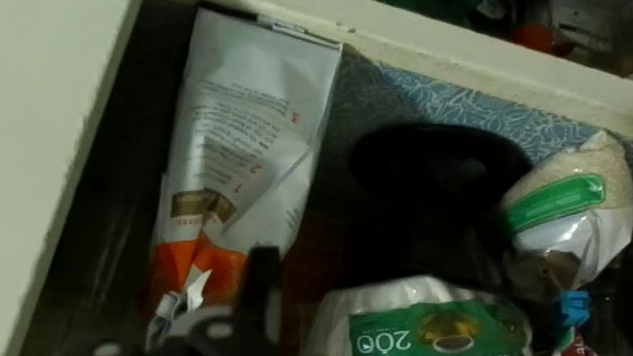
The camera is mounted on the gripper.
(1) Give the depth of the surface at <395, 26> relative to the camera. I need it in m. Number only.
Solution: 0.309
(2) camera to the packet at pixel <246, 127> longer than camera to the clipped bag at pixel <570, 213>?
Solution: No
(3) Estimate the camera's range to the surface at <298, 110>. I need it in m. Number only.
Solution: 0.286
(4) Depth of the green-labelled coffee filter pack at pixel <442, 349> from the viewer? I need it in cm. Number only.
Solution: 29.1
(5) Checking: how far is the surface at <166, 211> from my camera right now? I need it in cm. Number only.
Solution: 25.9
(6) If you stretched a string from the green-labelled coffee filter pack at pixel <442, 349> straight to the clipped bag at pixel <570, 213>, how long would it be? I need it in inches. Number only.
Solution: 4.6
